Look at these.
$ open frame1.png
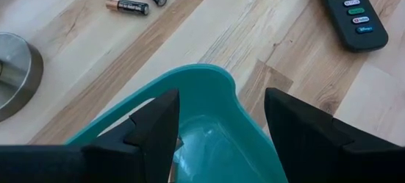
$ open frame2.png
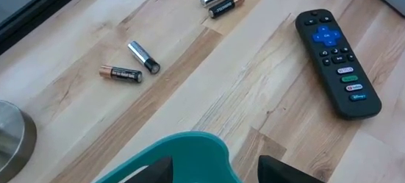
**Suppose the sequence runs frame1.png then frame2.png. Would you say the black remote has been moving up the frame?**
no

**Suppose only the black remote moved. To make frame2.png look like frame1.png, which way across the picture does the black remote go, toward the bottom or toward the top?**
toward the top

